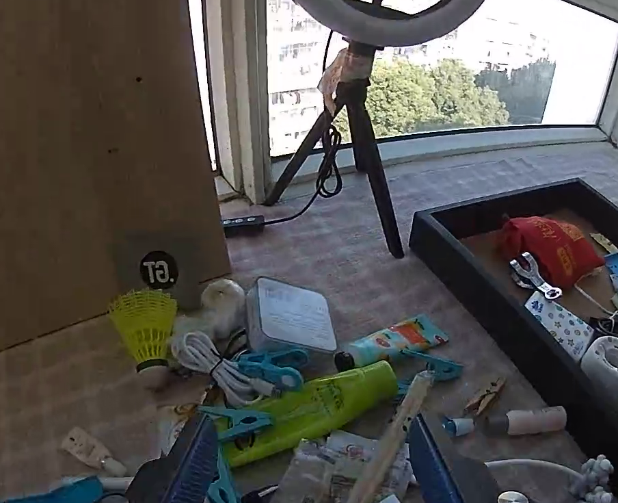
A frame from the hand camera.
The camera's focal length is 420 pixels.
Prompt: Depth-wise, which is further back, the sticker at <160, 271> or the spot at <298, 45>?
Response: spot at <298, 45>

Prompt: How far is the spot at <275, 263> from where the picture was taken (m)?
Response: 0.436

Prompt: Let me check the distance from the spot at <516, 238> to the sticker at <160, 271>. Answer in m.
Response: 0.371

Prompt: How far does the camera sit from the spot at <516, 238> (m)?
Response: 0.425

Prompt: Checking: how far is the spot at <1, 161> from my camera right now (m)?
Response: 0.280

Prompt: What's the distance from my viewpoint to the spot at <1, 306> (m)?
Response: 0.322

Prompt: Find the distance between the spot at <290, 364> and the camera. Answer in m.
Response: 0.305

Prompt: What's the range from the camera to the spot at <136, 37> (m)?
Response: 0.294

